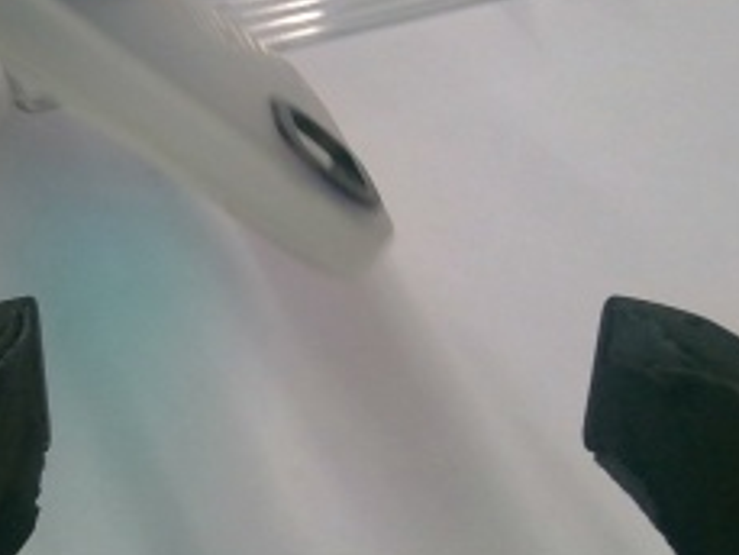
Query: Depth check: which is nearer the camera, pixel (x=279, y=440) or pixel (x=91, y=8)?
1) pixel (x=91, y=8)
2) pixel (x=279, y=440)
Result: 1
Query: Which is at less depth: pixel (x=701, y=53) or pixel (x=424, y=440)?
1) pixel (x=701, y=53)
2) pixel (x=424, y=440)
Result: 2
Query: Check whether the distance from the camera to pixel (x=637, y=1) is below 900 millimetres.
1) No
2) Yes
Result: 2
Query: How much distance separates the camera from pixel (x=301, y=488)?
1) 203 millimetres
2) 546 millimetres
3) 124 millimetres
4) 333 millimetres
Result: 1
